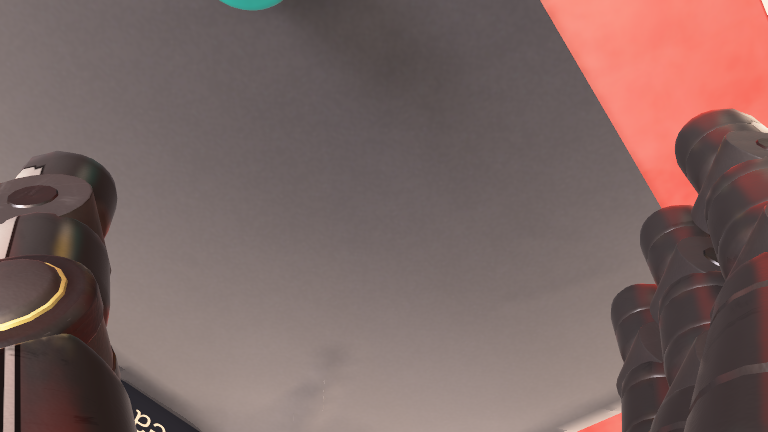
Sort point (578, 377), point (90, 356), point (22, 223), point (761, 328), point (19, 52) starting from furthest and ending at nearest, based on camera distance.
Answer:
1. point (578, 377)
2. point (19, 52)
3. point (22, 223)
4. point (90, 356)
5. point (761, 328)

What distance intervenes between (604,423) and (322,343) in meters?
0.281

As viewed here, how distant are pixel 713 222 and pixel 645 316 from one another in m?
0.060

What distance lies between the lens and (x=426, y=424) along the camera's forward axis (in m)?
0.497

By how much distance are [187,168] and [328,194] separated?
3.90 inches

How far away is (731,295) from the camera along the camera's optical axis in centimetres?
7.8

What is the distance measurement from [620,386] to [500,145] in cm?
21.8

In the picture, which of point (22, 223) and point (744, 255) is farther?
point (22, 223)

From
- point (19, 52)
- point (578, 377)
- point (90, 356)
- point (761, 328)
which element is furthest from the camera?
point (578, 377)

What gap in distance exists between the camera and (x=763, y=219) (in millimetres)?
86

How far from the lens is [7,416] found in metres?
0.072

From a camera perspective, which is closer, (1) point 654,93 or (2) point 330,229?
(1) point 654,93

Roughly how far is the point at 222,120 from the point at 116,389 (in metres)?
0.280

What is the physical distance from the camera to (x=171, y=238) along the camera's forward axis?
15.46 inches

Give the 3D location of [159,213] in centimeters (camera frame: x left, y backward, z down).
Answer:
(16.4, -38.2, -0.2)

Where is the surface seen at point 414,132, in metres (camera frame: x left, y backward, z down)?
(-0.020, -0.348, -0.056)

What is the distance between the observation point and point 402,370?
461 millimetres

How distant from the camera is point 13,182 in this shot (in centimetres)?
13.2

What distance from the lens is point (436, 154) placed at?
35.5 centimetres

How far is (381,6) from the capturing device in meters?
0.308

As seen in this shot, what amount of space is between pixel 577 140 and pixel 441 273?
0.140m

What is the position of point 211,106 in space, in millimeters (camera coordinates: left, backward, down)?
(112, -340, -71)
